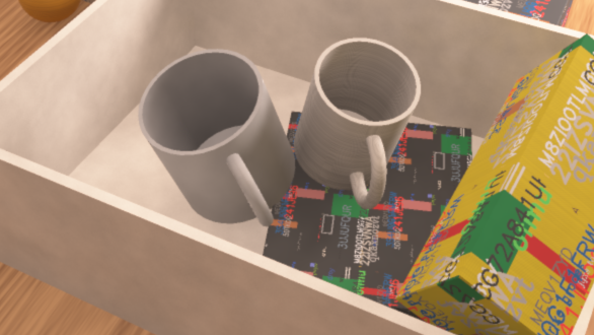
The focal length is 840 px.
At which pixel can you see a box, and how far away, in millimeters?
(539, 205), 445 millimeters

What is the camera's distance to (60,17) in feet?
2.64

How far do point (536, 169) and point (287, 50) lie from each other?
34.1 centimetres

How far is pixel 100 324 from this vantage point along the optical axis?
1.862ft

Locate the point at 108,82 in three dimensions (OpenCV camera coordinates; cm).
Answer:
(-15.3, -6.9, 67.7)

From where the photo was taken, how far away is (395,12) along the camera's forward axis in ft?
2.20

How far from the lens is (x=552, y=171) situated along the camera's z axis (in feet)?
1.49

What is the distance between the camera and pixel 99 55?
25.67 inches

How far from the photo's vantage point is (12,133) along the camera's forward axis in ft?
1.91

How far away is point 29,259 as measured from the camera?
57.9cm

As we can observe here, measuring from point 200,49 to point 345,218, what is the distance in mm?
270

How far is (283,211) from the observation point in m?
0.61

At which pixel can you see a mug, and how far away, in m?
(360,93), 0.636 m

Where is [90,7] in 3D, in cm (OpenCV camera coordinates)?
(-15.6, -12.1, 63.0)
